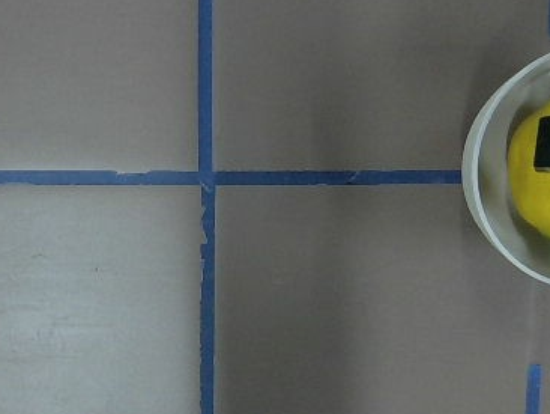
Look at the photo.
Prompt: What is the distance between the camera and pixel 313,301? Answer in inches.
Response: 20.4 inches.

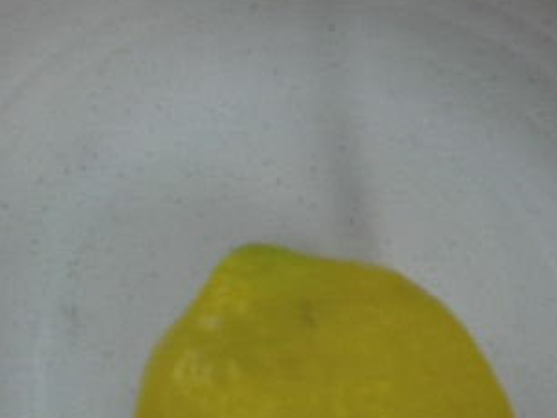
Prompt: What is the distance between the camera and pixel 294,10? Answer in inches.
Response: 6.7 inches.

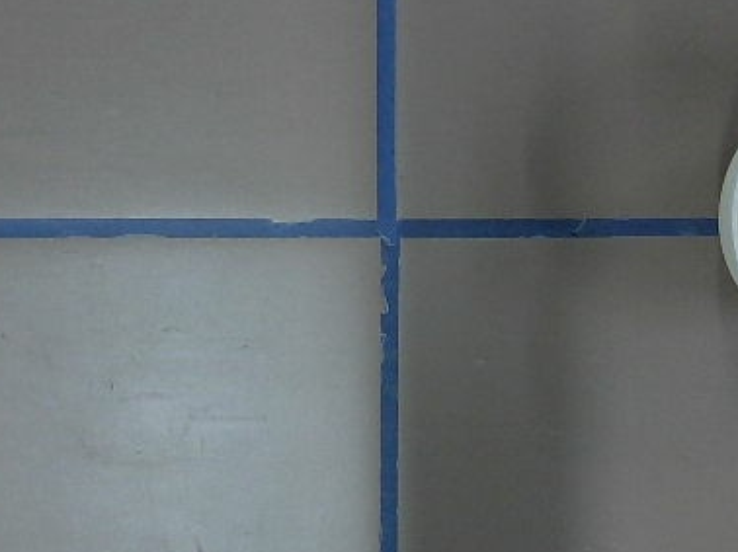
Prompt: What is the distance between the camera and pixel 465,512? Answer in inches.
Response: 20.5 inches.

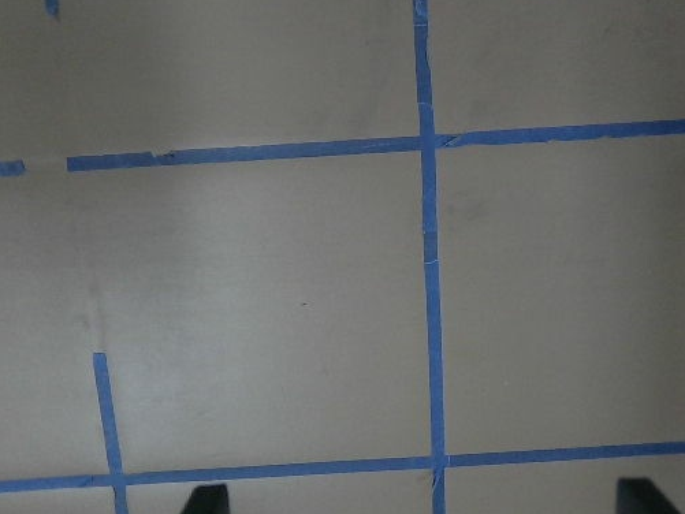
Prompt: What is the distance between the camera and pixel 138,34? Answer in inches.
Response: 17.0 inches.

